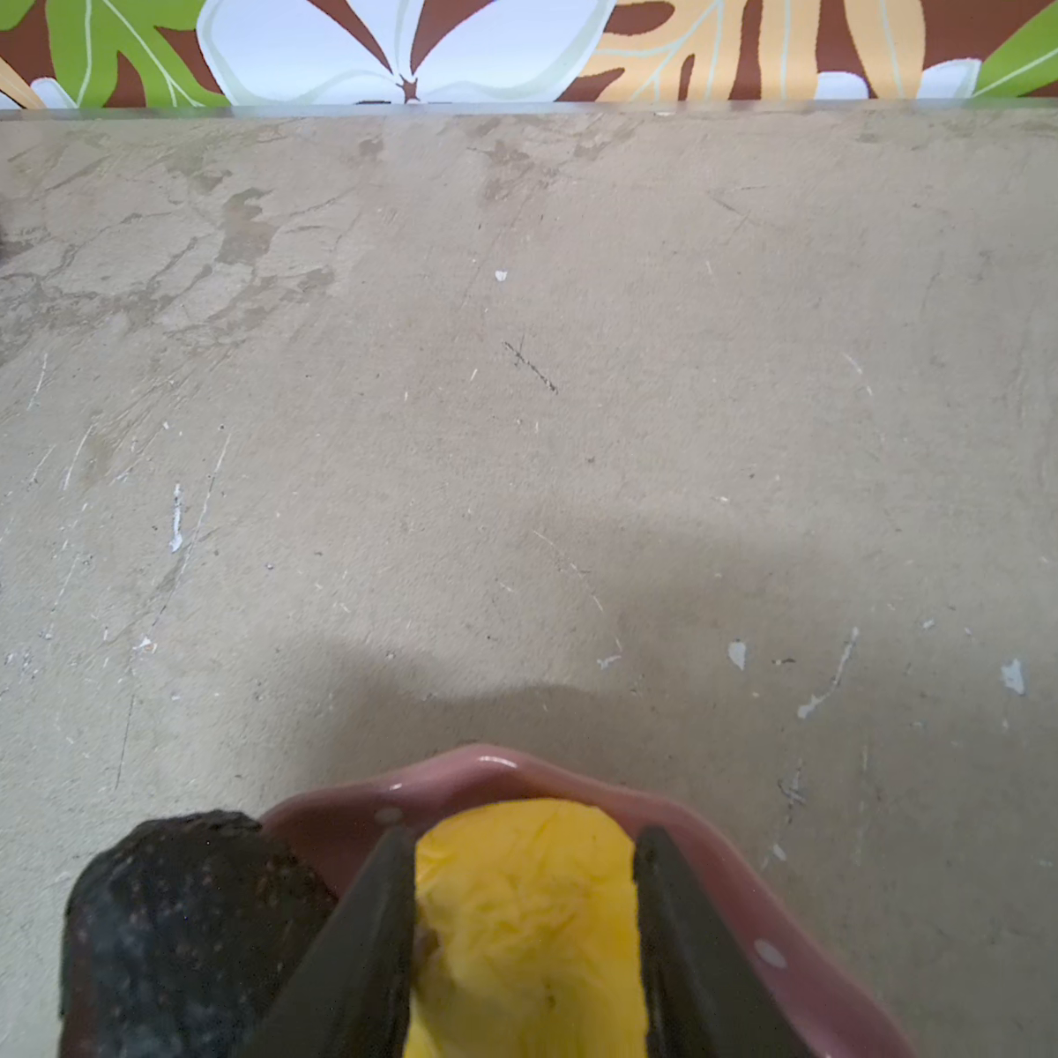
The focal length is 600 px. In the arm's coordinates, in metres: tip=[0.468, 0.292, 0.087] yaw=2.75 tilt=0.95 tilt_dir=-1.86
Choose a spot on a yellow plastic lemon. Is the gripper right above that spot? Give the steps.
Yellow plastic lemon: pixel (525, 868)
Where the gripper would land: (516, 865)
Gap right in the picture ≈ 0.001 m
Gap up in the picture ≈ -0.001 m
Picture right, in the arm's axes = (cos(yaw), sin(yaw)) = (cos(2.75), sin(2.75)) = (-0.924, 0.382)
Picture up, in the arm's axes = (-sin(yaw), cos(yaw)) = (-0.382, -0.924)
Move = gap right × picture right + gap up × picture up = 0.001 × (-0.924, 0.382) + (-0.001) × (-0.382, -0.924) = (-0.001, 0.001) m
Goal = tip + move = (0.468, 0.292) + (-0.001, 0.001) = (0.467, 0.293) m
Length of the move = √((-0.001)² + 0.001²) = 0.001 m
Lined up (within 0.02 m)? 0.001 < 0.02, so yes
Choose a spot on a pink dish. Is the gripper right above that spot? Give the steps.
Pink dish: pixel (331, 824)
Where the gripper would land: (516, 865)
Gap right in the picture ≈ -0.052 m
Gap up in the picture ≈ 0.008 m
Picture right, in the arm's axes = (cos(yaw), sin(yaw)) = (cos(2.75), sin(2.75)) = (-0.924, 0.382)
Picture up, in the arm's axes = (-sin(yaw), cos(yaw)) = (-0.382, -0.924)
Move = gap right × picture right + gap up × picture up = -0.052 × (-0.924, 0.382) + 0.008 × (-0.382, -0.924) = (0.045, -0.027) m
Goal = tip + move = (0.468, 0.292) + (0.045, -0.027) = (0.513, 0.265) m
Length of the move = √(0.045² + (-0.027)²) = 0.052 m
Lined up (within 0.02 m)? 0.052 ≥ 0.02, so no
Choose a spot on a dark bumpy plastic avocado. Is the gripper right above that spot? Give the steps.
Dark bumpy plastic avocado: pixel (196, 912)
Where the gripper would land: (516, 865)
Gap right in the picture ≈ -0.057 m
Gap up in the picture ≈ -0.006 m
Picture right, in the arm's axes = (cos(yaw), sin(yaw)) = (cos(2.75), sin(2.75)) = (-0.924, 0.382)
Picture up, in the arm's axes = (-sin(yaw), cos(yaw)) = (-0.382, -0.924)
Move = gap right × picture right + gap up × picture up = -0.057 × (-0.924, 0.382) + (-0.006) × (-0.382, -0.924) = (0.055, -0.016) m
Goal = tip + move = (0.468, 0.292) + (0.055, -0.016) = (0.523, 0.276) m
Length of the move = √(0.055² + (-0.016)²) = 0.057 m
Lined up (within 0.02 m)? 0.057 ≥ 0.02, so no
